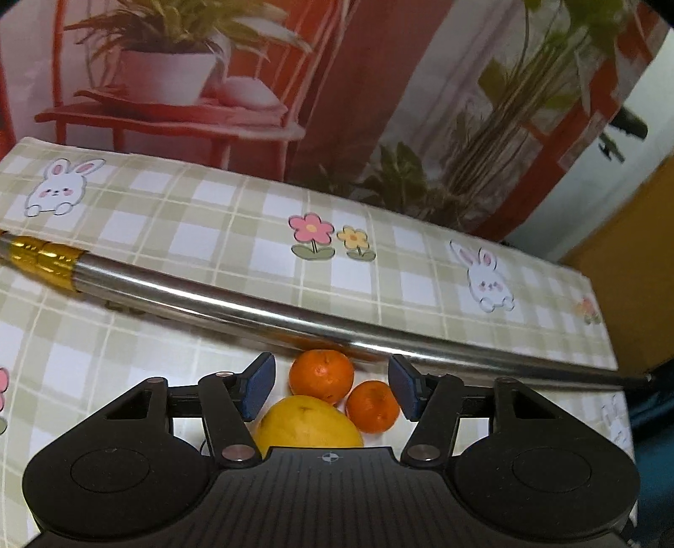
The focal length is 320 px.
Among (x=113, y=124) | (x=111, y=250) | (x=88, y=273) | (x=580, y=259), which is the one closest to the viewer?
(x=88, y=273)

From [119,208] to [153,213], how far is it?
0.035 meters

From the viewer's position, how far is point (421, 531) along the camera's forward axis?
0.039 metres

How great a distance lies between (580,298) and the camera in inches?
15.54

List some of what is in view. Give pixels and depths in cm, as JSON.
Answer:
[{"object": "long metal rod", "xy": [252, 304], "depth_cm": 19.1}, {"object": "yellow lemon", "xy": [310, 424], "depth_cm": 14.0}]

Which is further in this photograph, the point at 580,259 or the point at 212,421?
the point at 580,259

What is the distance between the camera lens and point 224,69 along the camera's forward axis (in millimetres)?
326

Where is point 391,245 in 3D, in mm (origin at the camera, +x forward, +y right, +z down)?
(303, 59, -39)

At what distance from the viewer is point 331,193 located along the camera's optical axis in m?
0.535

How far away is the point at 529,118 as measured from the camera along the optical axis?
0.385m

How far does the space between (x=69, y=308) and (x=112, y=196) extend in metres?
0.114

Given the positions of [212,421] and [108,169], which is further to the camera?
[108,169]

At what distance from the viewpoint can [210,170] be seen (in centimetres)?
28.8

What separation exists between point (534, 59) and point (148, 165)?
1.722 feet

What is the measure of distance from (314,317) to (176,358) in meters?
0.094

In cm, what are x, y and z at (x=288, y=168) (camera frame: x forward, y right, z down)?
(48.3, -6.8, -18.8)

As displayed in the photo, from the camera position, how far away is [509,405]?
0.242 ft

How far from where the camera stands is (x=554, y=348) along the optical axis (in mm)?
306
